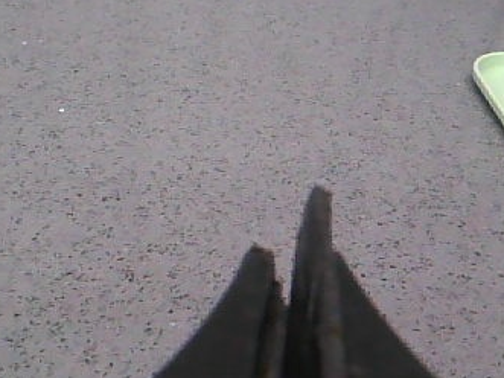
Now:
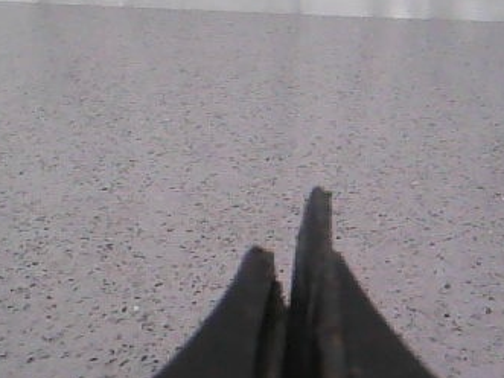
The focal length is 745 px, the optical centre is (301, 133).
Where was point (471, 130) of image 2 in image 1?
[310, 141]
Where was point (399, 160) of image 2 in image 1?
[236, 191]
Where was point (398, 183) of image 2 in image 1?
[232, 225]
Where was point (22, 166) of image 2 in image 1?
out of view
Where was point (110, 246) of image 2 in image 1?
out of view
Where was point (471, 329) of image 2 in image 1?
out of view
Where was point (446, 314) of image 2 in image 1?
out of view
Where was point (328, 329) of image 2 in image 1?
on the gripper
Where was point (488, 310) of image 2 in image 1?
out of view
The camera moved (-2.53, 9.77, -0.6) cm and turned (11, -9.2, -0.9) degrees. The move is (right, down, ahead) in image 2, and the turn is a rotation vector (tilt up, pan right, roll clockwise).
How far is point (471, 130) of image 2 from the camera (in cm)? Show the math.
In image 1: (310, 141)
Lens distortion: small
With the camera's turn undone = (310, 141) rotated by (-11, 9.2, 0.9) degrees = (431, 289)
Disparity in y = 289 - 130 = 159 px
Pixels from centre = 289 - 133 = 156 px
Depth = (focal length · move down - pixels from centre · move ahead) / disparity = (745 · 9.77 - 156 · (-0.6)) / 159 = (7278.65 - (-93.6)) / 159 = 7372.25 / 159 = 46.4 cm
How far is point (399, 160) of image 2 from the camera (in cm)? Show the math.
In image 1: (236, 191)
Lens distortion: small
With the camera's turn undone = (236, 191) rotated by (-11, 9.2, 0.9) degrees = (354, 339)
Disparity in y = 339 - 160 = 179 px
Pixels from centre = 339 - 133 = 206 px
Depth = (focal length · move down - pixels from centre · move ahead) / disparity = (745 · 9.77 - 206 · (-0.6)) / 179 = (7278.65 - (-123.6)) / 179 = 7402.25 / 179 = 41.4 cm
